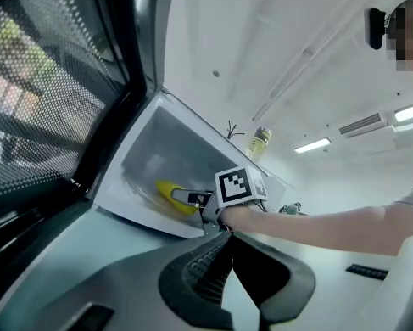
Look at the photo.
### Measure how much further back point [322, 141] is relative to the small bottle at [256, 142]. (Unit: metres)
1.75 m

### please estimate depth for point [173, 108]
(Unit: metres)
0.23 m

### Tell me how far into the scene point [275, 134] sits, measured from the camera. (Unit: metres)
4.05 m

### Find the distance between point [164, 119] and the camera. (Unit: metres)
0.24 m

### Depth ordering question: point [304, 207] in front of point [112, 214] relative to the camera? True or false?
false

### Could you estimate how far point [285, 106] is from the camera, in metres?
2.83 m

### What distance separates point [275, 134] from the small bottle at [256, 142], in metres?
4.37 m

